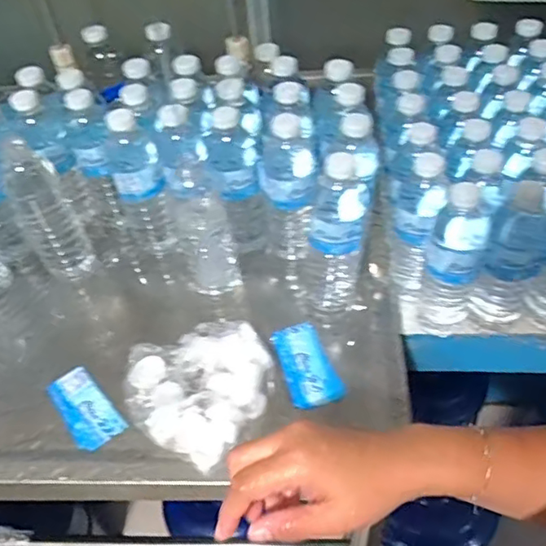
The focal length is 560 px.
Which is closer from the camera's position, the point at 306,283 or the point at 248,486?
the point at 248,486

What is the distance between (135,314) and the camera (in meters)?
0.719

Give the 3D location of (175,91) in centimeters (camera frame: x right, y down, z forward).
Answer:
(-11.8, -21.9, 67.8)

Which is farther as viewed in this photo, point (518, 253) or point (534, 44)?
point (534, 44)

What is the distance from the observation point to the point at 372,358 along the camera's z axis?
25.08 inches

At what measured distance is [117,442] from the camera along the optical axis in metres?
0.590

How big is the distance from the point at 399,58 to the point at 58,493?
671 mm

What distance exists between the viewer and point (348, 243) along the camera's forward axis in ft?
1.946

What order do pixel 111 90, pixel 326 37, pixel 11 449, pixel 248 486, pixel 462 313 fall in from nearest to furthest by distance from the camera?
1. pixel 248 486
2. pixel 11 449
3. pixel 462 313
4. pixel 111 90
5. pixel 326 37

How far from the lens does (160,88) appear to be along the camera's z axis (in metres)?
0.739

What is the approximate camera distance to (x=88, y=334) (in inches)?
28.10

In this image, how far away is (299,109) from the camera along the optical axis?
661 millimetres

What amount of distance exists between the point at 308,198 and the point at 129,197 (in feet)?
0.750

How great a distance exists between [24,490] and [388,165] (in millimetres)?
572

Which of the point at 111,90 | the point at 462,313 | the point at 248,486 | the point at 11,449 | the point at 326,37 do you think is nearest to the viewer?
the point at 248,486

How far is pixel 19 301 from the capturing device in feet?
2.496

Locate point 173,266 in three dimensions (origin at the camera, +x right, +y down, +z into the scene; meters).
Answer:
(-0.137, -0.010, 0.777)

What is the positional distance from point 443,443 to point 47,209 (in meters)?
0.524

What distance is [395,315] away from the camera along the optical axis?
2.213 feet

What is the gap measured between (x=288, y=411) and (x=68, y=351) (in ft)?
0.968

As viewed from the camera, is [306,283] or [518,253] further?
[306,283]

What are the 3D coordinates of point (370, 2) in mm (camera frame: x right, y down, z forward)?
(185, -512, 1065)

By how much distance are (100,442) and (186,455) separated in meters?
0.097
